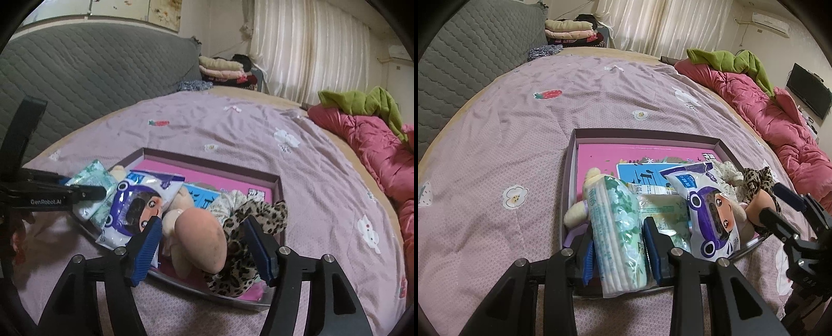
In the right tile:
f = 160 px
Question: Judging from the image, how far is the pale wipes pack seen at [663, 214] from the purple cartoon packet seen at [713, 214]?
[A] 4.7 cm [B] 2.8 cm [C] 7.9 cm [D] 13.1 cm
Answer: [A]

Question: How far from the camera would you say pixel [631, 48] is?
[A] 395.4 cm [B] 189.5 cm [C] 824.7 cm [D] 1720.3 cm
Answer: [B]

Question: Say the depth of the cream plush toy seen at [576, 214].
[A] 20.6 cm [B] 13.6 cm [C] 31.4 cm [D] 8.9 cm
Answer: [B]

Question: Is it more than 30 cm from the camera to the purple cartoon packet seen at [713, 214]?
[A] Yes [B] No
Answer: [B]

